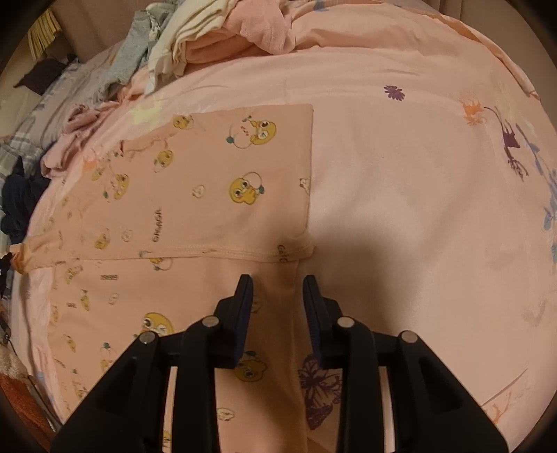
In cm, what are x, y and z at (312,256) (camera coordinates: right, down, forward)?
(2.1, 1.8, 13.5)

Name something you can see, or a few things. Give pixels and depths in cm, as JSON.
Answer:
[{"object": "pink bedsheet", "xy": [418, 209], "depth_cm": 13.3}, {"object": "peach garment", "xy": [216, 195], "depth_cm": 16.4}, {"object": "stitched hem", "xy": [223, 250], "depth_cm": 14.3}]

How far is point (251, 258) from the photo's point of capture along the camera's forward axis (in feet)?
0.454

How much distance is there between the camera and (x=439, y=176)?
0.138 metres

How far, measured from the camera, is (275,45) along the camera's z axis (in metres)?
0.208

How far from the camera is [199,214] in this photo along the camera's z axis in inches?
6.29

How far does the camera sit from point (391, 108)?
0.173 meters

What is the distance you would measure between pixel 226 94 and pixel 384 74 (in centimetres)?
20.3

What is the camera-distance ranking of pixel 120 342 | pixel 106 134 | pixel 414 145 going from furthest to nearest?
pixel 106 134
pixel 414 145
pixel 120 342

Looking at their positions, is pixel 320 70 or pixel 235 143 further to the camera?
pixel 320 70

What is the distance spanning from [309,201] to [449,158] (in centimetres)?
14.3

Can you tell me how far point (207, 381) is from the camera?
50mm

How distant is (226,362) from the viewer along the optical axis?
2.66 inches

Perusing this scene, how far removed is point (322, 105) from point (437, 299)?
0.648ft

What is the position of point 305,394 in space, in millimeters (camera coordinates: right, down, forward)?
(16, 102, 101)

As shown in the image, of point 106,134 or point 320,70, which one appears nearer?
point 320,70

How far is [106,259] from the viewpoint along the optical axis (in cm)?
16.3

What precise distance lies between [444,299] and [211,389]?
14.3 cm
